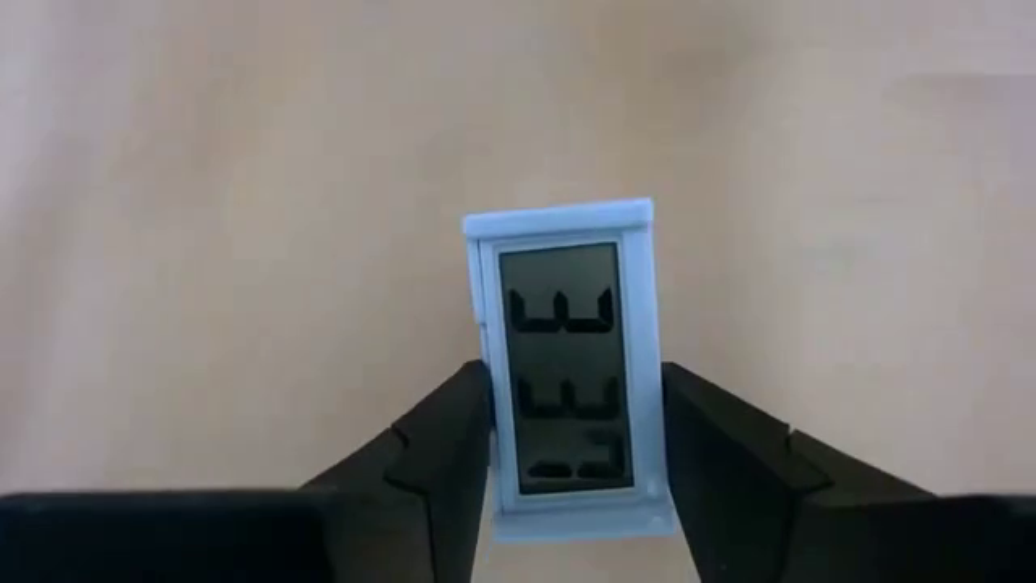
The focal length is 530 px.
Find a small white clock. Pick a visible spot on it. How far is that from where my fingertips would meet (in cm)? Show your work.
Where the fingertips would meet: pixel (570, 383), depth: about 10.9 cm
Small white clock: pixel (559, 258), depth: about 9.7 cm
Forward = object depth - fingertip depth = 9.7 - 10.9 = -1.2 cm
Right of the fingertips: about -0.3 cm
Down from the fingertips: about -2.5 cm
Distance = sqrt(forward^2 + right^2 + down^2) = sqrt((-1.2)^2 + (-0.3)^2 + (-2.5)^2) = 2.8 cm
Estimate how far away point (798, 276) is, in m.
0.137
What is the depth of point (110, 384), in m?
0.128
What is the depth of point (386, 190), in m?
0.137
